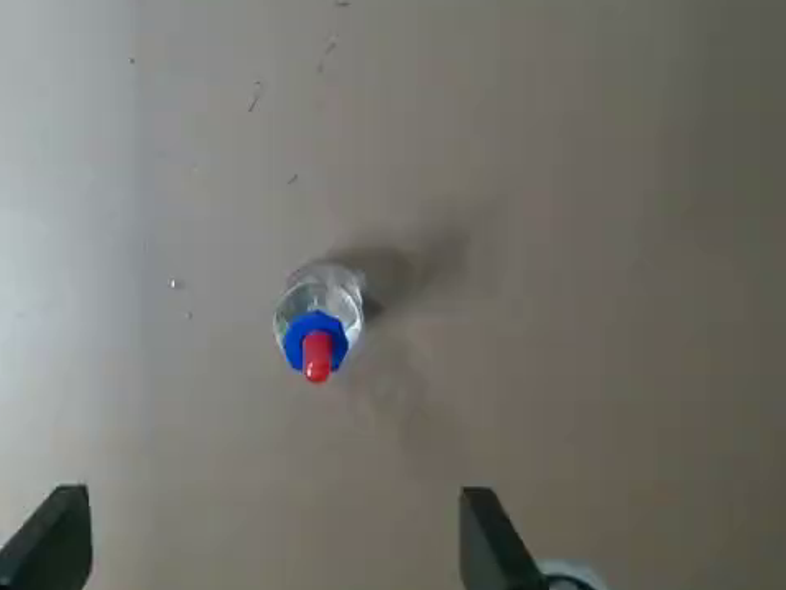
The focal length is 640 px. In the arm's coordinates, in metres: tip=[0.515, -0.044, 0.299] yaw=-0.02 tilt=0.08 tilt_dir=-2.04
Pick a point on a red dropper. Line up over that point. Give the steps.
Red dropper: pixel (318, 347)
Where the gripper would land: (316, 284)
Gap right in the picture ≈ 0.002 m
Gap up in the picture ≈ -0.022 m
Picture right, in the arm's axes = (cos(yaw), sin(yaw)) = (cos(-0.02), sin(-0.02)) = (1.000, -0.020)
Picture up, in the arm's axes = (-sin(yaw), cos(yaw)) = (0.020, 1.000)
Move = gap right × picture right + gap up × picture up = 0.002 × (1.000, -0.020) + (-0.022) × (0.020, 1.000) = (0.002, -0.022) m
Target = tip + move = (0.515, -0.044) + (0.002, -0.022) = (0.517, -0.066) m
Distance to move = √(0.002² + (-0.022)²) = 0.022 m
Lined up before moving (within 0.02 m)? 0.022 ≥ 0.02, so no
